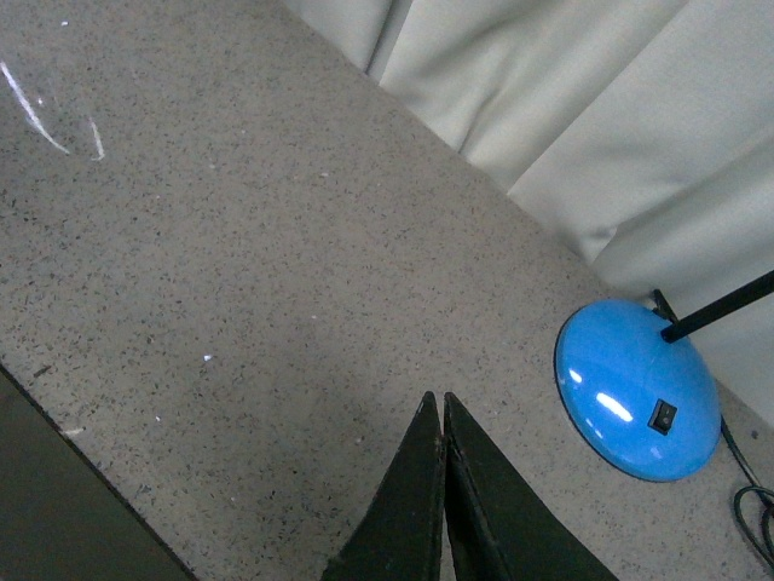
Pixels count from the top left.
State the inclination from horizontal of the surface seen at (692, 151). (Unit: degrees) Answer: 88
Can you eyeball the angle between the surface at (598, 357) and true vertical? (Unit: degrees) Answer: 68
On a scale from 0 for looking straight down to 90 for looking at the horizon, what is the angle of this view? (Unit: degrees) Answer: 35
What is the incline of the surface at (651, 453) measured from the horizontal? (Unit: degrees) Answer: 32
